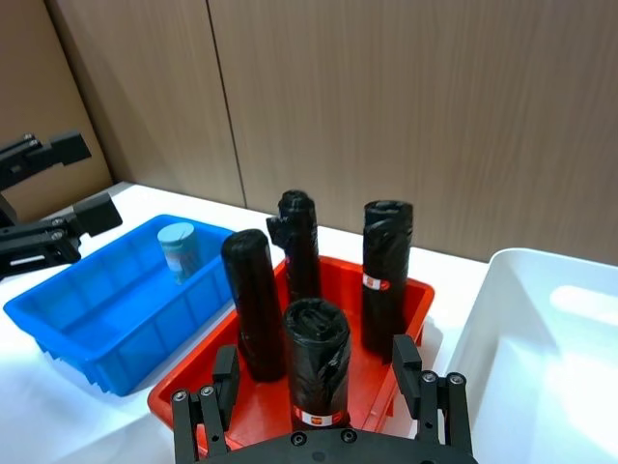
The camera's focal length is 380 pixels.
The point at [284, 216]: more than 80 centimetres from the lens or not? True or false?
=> false
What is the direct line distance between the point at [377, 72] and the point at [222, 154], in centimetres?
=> roughly 33 centimetres
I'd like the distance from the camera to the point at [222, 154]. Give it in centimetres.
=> roughly 70 centimetres
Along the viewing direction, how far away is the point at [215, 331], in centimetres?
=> roughly 37 centimetres
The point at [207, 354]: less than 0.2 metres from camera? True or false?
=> false
